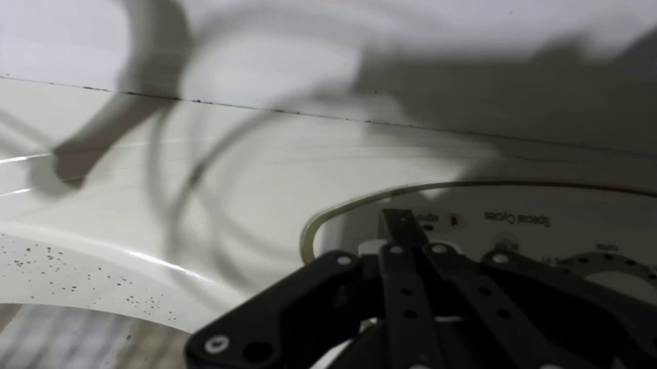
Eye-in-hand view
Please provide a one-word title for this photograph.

Appliance

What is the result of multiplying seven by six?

Forty-two

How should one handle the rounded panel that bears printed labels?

Operate its controls gently and avoid scraping its printed surface.

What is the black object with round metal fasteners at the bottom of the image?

A robotic gripper

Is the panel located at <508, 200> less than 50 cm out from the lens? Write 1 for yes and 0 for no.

1

